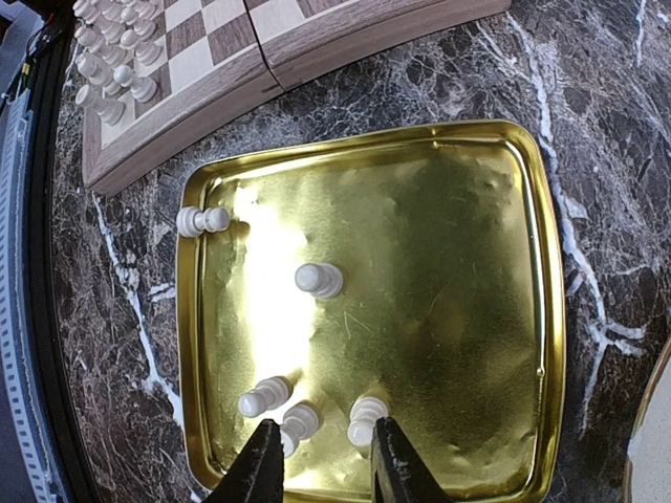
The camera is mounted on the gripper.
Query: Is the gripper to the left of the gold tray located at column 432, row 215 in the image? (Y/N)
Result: Y.
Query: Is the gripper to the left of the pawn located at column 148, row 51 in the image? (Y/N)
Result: N.
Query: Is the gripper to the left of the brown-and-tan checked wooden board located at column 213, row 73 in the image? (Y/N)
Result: N.
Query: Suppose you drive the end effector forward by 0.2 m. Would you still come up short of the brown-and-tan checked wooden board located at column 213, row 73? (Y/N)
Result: N.
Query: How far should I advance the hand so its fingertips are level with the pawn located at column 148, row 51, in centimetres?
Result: Roughly 16.0 cm ahead of the tips.
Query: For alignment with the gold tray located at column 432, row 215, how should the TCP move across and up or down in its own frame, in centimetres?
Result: It's 4.6 cm to the right and 3.6 cm up.
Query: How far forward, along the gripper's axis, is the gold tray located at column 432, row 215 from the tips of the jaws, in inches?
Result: The gold tray located at column 432, row 215: 3.2 in.
